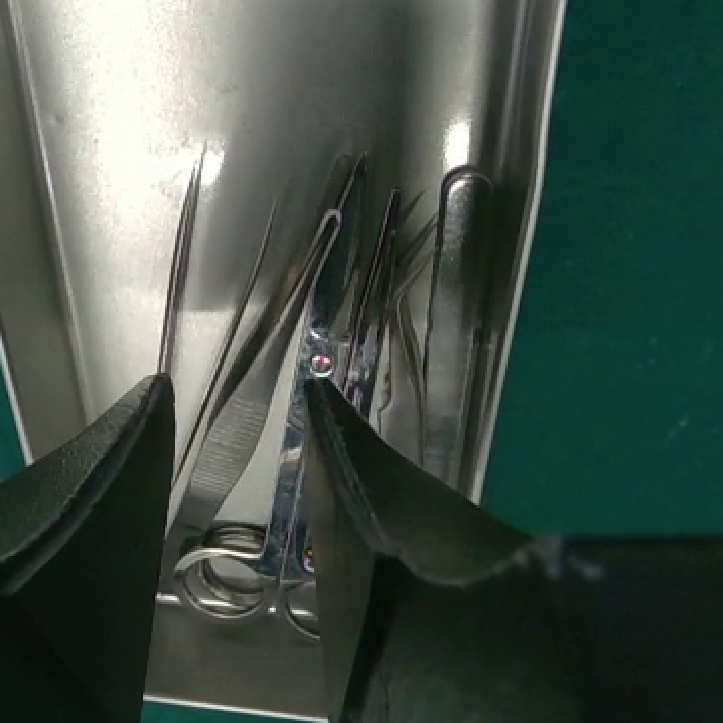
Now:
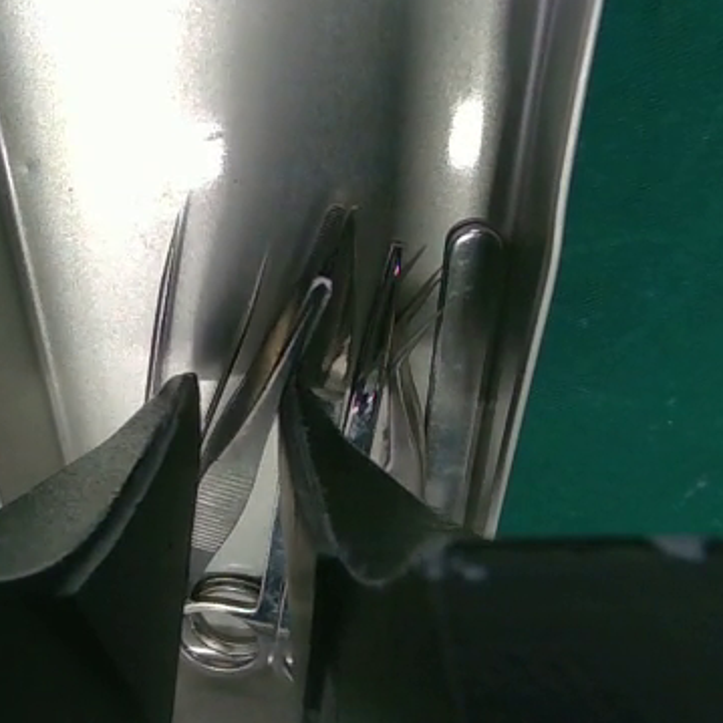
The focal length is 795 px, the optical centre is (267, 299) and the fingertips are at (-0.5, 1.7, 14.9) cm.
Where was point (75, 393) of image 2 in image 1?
[94, 339]
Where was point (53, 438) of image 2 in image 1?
[73, 383]
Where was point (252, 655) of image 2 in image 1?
[256, 603]
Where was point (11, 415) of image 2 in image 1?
[37, 363]
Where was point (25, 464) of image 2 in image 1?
[47, 409]
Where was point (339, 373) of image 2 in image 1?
[345, 316]
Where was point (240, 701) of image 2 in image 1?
[245, 651]
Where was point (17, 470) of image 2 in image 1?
[41, 415]
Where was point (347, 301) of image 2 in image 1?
[352, 246]
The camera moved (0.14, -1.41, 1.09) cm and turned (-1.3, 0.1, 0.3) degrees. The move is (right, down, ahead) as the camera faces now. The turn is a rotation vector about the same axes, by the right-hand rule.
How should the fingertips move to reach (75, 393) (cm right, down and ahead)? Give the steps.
In image 1: (94, 339)
Lens distortion: small
Corrected for the turn = (94, 339) rotated by (1.3, -0.1, -0.3) degrees = (93, 322)
Shift in y = 322 - 393 = -71 px
Pixels from centre = 322 - 299 = 23 px
Depth = (focal length * move down - pixels from centre * move ahead) / shift = (795 * (-1.41) - 23 * 1.09) / (-71) = (-1120.95 - 25.07) / (-71) = -1146.02 / (-71) = 16.1 cm
Right of the camera = (x - centre x) * depth / focal length = (75 - 267) * 16.1 / 795 = -3.9 cm
Down from the camera = (y - centre y) * depth / focal length = (393 - 299) * 16.1 / 795 = 1.9 cm
From the fingertips = (right, down, depth) - fingertips = (-3.9, 1.9, 16.1) - (-0.5, 1.7, 14.9) = (-3.4, 0.2, 1.2) cm
Between the fingers? maybe
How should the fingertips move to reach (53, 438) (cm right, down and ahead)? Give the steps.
In image 1: (73, 383)
Lens distortion: small
Corrected for the turn = (73, 383) rotated by (1.3, -0.1, -0.3) degrees = (72, 366)
Shift in y = 366 - 438 = -72 px
Pixels from centre = 366 - 299 = 67 px
Depth = (focal length * move down - pixels from centre * move ahead) / shift = (795 * (-1.41) - 67 * 1.09) / (-72) = (-1120.95 - 73.03) / (-72) = -1193.98 / (-72) = 16.6 cm
Right of the camera = (x - centre x) * depth / focal length = (53 - 267) * 16.6 / 795 = -4.5 cm
Down from the camera = (y - centre y) * depth / focal length = (438 - 299) * 16.6 / 795 = 2.9 cm
From the fingertips = (right, down, depth) - fingertips = (-4.5, 2.9, 16.6) - (-0.5, 1.7, 14.9) = (-4.0, 1.2, 1.7) cm
Between the fingers? no
